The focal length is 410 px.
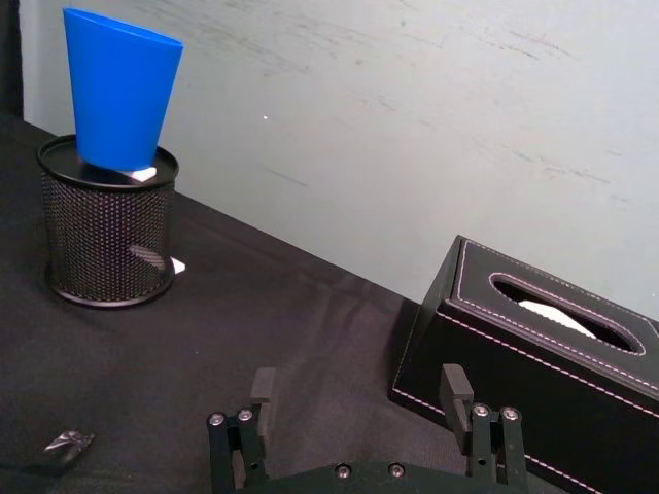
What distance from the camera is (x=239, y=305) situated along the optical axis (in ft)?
1.088

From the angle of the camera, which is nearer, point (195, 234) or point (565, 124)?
point (195, 234)

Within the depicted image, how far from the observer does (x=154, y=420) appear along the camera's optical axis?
226 millimetres

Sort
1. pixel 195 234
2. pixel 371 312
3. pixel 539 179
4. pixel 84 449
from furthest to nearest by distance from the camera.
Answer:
pixel 539 179 → pixel 195 234 → pixel 371 312 → pixel 84 449

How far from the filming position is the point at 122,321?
0.279 meters

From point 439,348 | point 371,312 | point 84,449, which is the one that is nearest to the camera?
point 84,449

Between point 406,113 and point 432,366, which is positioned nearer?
point 432,366

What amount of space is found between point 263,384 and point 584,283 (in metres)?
0.676

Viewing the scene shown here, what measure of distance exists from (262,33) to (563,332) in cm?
62.9

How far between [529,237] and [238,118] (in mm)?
542

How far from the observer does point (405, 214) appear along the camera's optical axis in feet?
2.320

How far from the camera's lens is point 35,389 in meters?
0.219

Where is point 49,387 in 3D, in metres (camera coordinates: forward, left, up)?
(0.223, 0.155, -0.078)

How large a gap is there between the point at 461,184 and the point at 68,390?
594 mm

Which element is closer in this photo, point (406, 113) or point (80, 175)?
point (80, 175)

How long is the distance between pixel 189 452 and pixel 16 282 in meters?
0.178

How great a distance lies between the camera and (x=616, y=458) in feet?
0.838

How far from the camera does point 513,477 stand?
0.116 metres

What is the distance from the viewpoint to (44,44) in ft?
2.635

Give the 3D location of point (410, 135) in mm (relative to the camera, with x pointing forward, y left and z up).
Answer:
(653, -131, 181)

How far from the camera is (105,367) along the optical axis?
244mm

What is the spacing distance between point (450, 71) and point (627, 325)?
436 millimetres

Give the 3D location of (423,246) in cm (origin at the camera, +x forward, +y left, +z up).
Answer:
(71.9, -16.8, 0.2)
